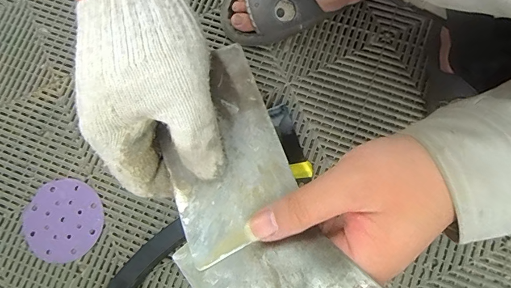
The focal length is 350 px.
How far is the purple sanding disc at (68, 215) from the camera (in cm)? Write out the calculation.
Edge pixels: (62, 178), (62, 263)
Physical span ≈ 15.0 cm
Span in the image = 263 - 178 = 85 px
Distance from the camera = focal length · physical span / span in the image = 350 · 15.0 / 85 = 61.8 cm
